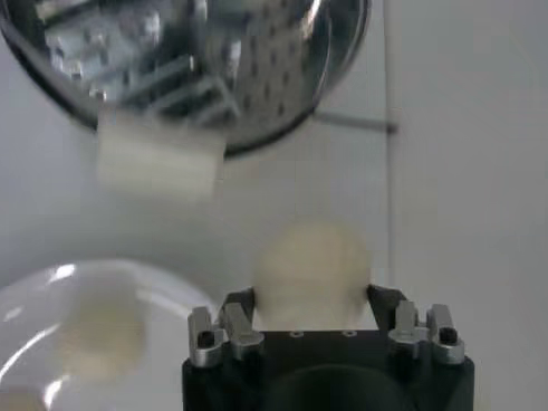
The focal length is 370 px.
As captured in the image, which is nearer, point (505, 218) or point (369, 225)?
point (369, 225)

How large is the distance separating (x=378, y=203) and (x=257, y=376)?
0.417 m

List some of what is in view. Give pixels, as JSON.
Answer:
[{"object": "smooth cream baozi", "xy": [311, 271]}]

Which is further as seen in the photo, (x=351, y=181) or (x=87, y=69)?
(x=351, y=181)

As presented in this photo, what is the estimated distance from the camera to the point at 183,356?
16.25 inches

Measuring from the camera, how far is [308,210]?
48.9cm

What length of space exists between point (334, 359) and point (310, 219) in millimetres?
347

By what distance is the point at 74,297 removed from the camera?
15.40 inches

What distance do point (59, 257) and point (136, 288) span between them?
0.087 meters

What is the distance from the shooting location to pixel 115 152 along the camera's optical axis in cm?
25.3

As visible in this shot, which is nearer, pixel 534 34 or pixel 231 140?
pixel 231 140

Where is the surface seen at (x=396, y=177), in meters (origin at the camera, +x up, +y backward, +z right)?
(0.042, -0.530, 0.181)

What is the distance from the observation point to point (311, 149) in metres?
0.507

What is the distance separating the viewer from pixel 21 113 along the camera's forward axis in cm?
42.2

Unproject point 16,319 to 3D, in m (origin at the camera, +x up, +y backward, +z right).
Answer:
(-0.113, -0.374, -0.254)

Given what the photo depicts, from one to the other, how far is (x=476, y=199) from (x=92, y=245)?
21.44 inches

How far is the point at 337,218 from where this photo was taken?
498mm

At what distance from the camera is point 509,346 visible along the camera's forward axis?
1.737 feet
